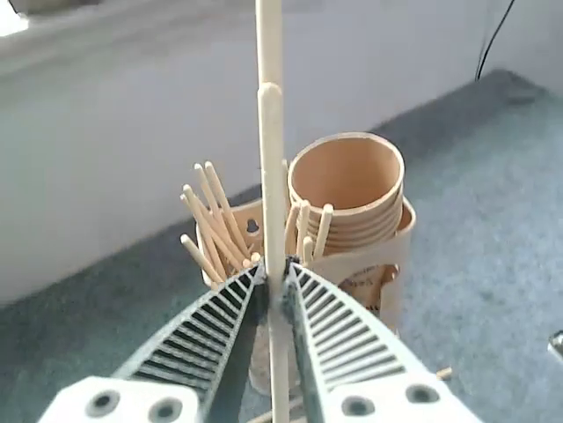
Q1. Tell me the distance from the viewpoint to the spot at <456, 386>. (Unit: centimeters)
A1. 34

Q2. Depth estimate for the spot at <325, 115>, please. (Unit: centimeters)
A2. 58

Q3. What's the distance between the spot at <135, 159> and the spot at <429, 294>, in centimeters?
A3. 36

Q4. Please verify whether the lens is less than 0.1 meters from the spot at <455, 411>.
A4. Yes.

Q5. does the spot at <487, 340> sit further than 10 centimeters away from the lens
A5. Yes.

